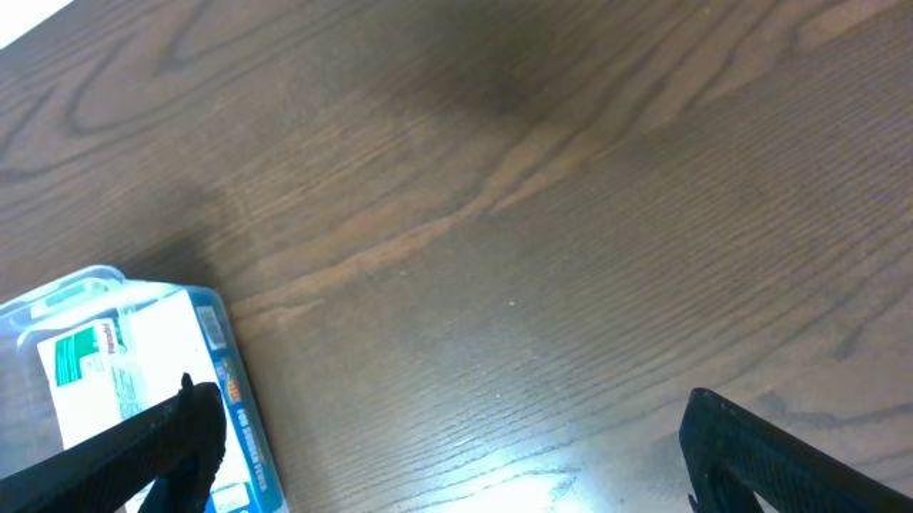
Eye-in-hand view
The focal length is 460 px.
The along-axis distance from the fingertips to the container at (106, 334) works out to nineteen centimetres.
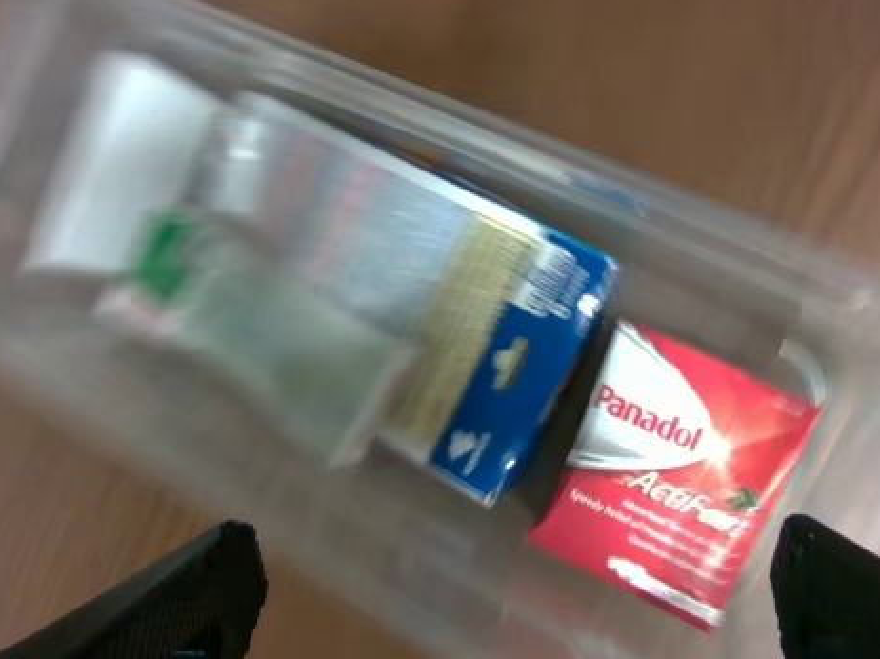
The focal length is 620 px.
The along-axis distance from the fingertips to the shiny red Panadol box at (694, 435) works out to ten centimetres.
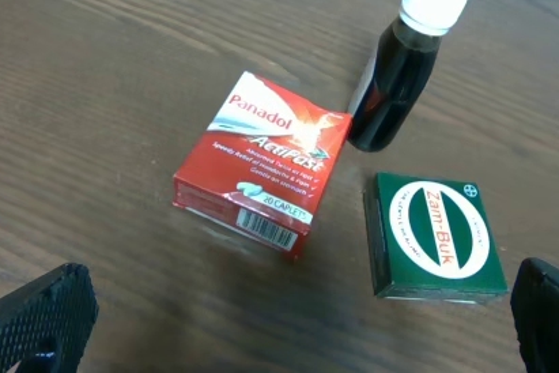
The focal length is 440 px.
The along-axis distance from the fingertips to the red box at (252, 176) works out to twelve centimetres.
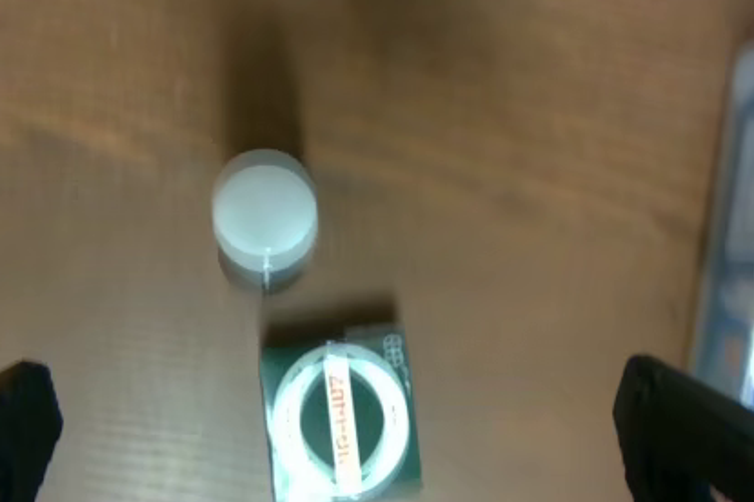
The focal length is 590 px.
The along-axis distance from the fingertips to the white cap works out to eight centimetres.
